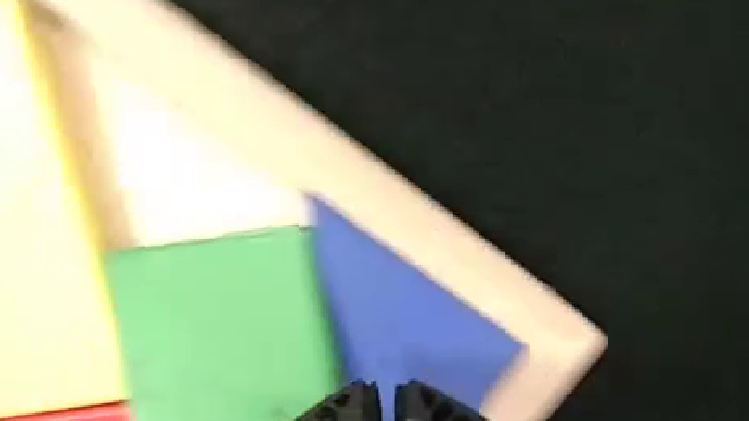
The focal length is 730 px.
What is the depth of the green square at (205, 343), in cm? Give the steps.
Physical size ~ 3.7 cm
Edge pixels: (124, 357), (326, 324)
Apparent size = sqrt((326 - 124)**2 + (357 - 324)**2) = 205 px
Distance = focal length * physical size / apparent size = 730 * 3.7 / 205 = 13.2 cm
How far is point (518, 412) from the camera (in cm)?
14.6
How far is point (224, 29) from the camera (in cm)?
12.6
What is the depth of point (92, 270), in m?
0.132
